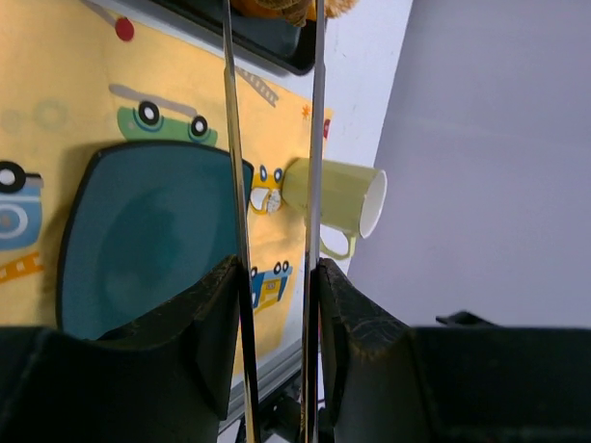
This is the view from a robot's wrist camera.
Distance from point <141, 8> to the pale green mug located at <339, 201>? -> The distance is about 26.2 cm.
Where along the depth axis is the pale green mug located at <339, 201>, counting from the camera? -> The depth is 42.6 cm.
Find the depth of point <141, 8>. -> Depth: 24.7 cm.
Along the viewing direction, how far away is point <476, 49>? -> I'd say 71.8 cm.
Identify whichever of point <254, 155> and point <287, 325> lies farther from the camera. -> My answer is point <287, 325>.
